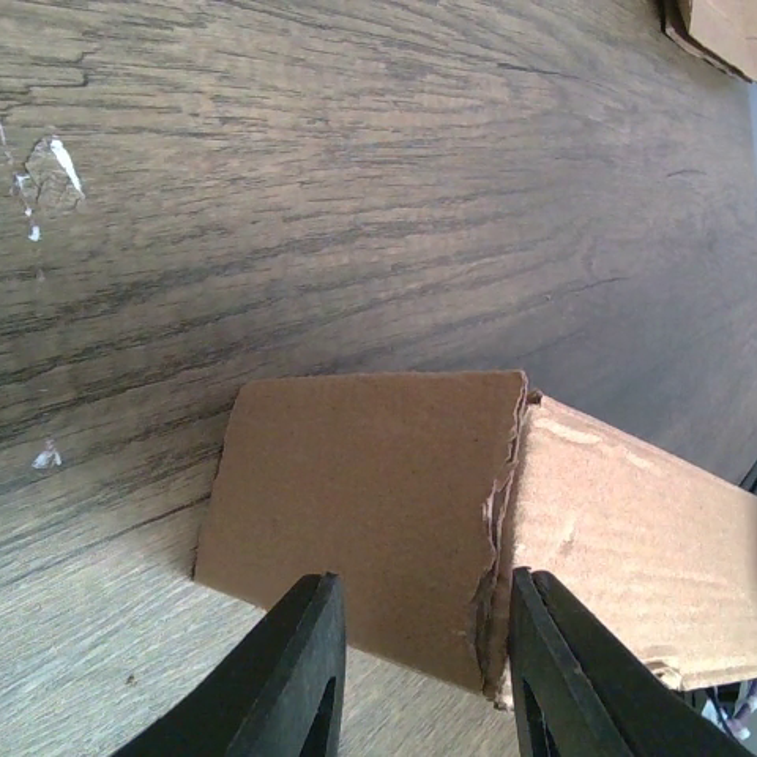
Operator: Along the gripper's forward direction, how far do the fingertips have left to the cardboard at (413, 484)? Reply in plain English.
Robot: Measured along the approach axis, the fingertips are short of the cardboard at (413, 484) by 0.021 meters.
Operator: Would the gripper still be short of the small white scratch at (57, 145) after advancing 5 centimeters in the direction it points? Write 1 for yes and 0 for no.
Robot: 1
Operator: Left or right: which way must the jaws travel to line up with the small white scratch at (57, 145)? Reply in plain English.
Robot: Aligning the TCP with the small white scratch at (57, 145) requires a shift to the left.
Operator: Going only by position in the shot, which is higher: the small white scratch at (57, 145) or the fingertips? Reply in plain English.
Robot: In the shot, the small white scratch at (57, 145) appears higher than the fingertips.
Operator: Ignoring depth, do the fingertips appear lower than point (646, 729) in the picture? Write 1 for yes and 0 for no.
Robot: 0.
